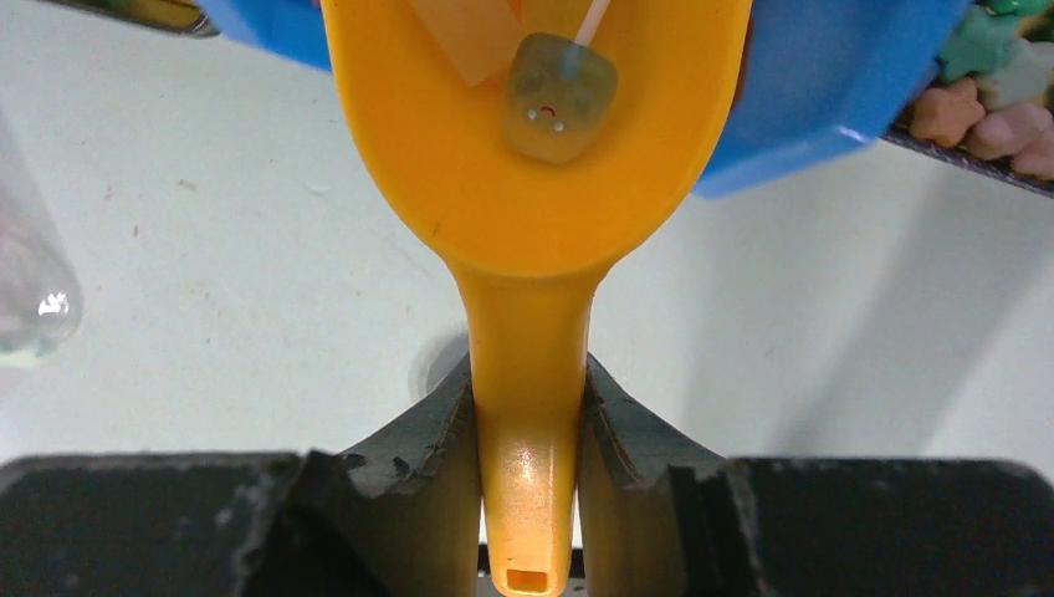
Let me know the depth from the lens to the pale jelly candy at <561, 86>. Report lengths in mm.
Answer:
85 millimetres from the camera.
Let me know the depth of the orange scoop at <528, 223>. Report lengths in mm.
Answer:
92 millimetres from the camera.
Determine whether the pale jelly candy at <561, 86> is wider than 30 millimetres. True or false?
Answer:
false
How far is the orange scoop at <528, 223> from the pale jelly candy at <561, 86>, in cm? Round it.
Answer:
It comes to 2 centimetres.
